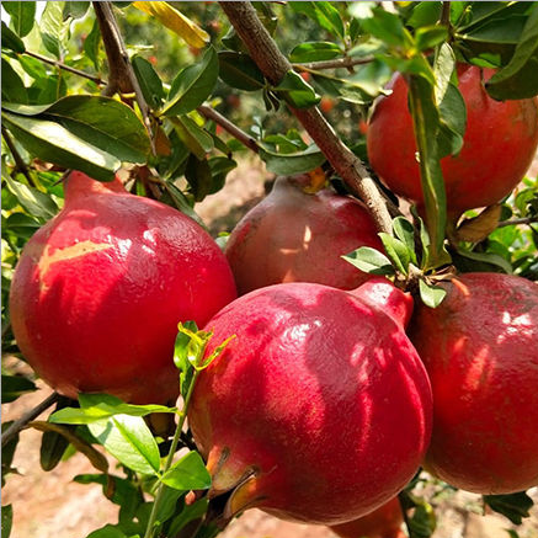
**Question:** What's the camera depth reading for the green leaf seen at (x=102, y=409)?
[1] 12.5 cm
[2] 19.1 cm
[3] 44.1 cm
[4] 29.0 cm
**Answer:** 3

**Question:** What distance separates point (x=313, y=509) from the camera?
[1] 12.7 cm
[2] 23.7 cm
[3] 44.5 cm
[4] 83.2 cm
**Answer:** 3

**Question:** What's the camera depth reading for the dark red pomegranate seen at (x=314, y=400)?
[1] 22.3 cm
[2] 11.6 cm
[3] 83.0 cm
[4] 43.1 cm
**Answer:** 4

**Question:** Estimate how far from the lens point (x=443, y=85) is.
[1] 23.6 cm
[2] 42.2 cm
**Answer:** 2

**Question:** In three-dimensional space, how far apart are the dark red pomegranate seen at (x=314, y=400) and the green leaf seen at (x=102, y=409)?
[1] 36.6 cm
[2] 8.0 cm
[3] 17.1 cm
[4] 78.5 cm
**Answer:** 2

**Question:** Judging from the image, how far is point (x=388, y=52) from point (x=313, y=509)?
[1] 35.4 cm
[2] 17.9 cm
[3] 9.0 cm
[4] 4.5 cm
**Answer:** 2

